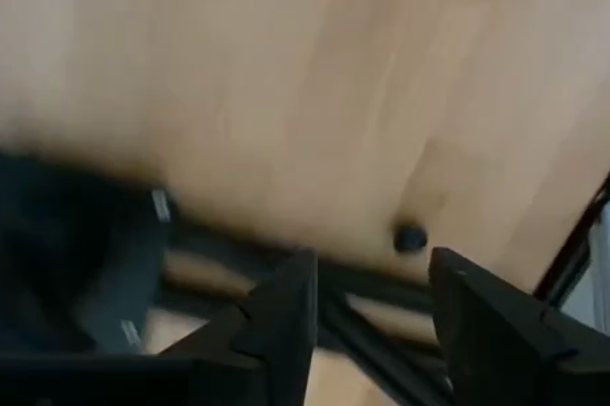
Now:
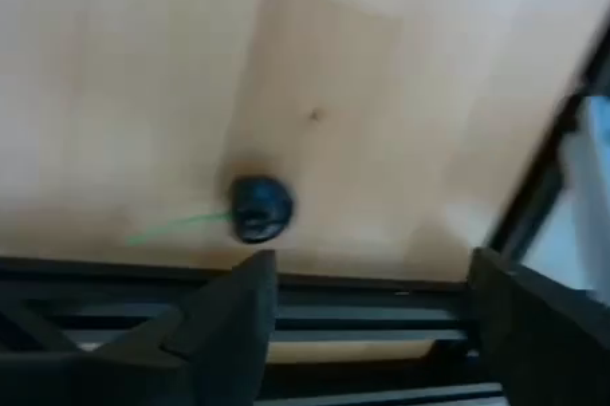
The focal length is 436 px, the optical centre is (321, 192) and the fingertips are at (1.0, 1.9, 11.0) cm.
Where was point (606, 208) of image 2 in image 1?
out of view
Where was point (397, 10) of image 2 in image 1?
[493, 151]
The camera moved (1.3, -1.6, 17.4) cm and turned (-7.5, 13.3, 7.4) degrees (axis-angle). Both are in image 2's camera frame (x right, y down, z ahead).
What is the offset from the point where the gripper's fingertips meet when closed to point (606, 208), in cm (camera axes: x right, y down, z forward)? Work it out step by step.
Match in image 1: out of view, so can't triangulate
Depth by eye ≈ 18.9 cm
Right of the camera = (x − centre x) × depth ÷ focal length = (606 − 321) × 18.9 ÷ 436 = 12.4 cm
Down from the camera = (y − centre y) × depth ÷ focal length = (208 − 192) × 18.9 ÷ 436 = 0.7 cm
Offset = (right, down, depth) − fingertips = (12.4, 0.7, 18.9) − (1.0, 1.9, 11.0) = (11.4, -1.2, 7.9) cm
Is that point where the fingertips would close? no
